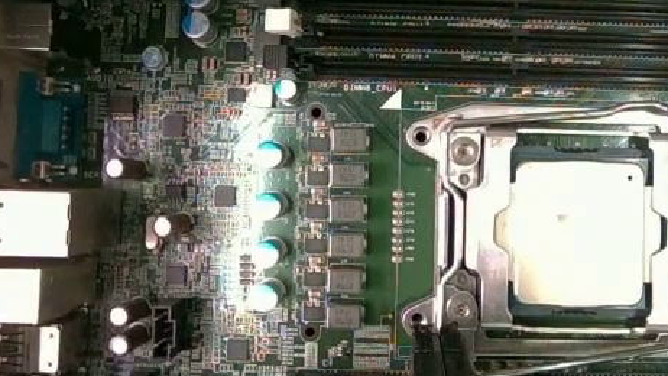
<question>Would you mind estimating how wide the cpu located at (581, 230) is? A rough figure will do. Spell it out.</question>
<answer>Four centimetres.</answer>
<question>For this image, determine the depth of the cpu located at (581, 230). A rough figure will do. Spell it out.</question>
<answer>Seventeen centimetres.</answer>
